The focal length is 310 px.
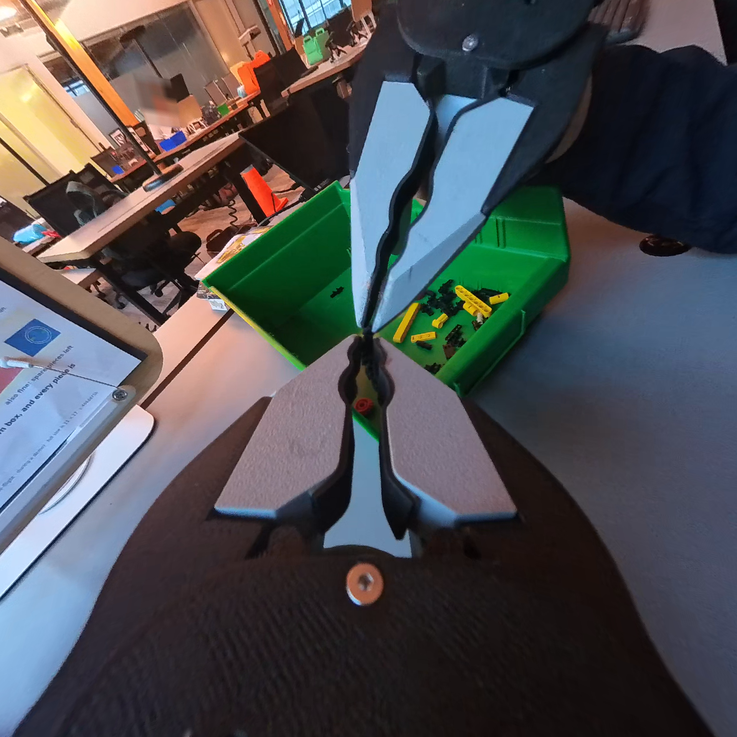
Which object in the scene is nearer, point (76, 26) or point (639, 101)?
point (639, 101)

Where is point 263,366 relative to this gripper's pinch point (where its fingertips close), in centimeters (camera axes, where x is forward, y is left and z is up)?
(22.8, 12.8, -1.2)

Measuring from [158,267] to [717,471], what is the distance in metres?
2.395

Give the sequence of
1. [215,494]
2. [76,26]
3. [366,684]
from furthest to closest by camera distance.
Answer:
[76,26] → [215,494] → [366,684]

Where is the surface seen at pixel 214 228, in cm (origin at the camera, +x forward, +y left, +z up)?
(365.5, 182.2, 165.4)

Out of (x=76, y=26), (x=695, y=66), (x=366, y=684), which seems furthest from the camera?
(x=76, y=26)

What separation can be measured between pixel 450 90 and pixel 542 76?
38 mm

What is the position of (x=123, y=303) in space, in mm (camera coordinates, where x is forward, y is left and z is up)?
(3119, 2468, 656)

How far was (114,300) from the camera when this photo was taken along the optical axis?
3195 millimetres

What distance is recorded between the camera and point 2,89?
14.898 feet

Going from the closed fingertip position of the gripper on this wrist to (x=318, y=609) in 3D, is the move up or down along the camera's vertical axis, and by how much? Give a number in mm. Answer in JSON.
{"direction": "down", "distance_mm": 52}

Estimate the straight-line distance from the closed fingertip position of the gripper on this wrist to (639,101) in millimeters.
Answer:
227

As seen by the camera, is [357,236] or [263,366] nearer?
[357,236]

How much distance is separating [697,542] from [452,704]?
198mm

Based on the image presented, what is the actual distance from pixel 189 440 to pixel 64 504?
0.515 ft

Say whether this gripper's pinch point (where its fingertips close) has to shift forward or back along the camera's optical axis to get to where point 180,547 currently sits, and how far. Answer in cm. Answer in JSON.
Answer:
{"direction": "back", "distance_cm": 9.4}

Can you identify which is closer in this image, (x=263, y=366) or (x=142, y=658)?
(x=142, y=658)

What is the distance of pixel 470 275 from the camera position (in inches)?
12.57

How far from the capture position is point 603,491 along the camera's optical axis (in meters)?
0.181

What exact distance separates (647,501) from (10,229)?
5.791 metres

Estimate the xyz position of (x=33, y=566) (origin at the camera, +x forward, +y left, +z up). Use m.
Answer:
(0.308, 0.333, -0.197)

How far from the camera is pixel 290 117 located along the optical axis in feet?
2.490

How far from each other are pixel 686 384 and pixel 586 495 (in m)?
0.103

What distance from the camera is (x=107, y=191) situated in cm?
198.2

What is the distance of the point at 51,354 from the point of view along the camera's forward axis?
29.8 centimetres

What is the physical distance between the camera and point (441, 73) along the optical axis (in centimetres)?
12.8

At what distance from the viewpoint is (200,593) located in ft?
0.160
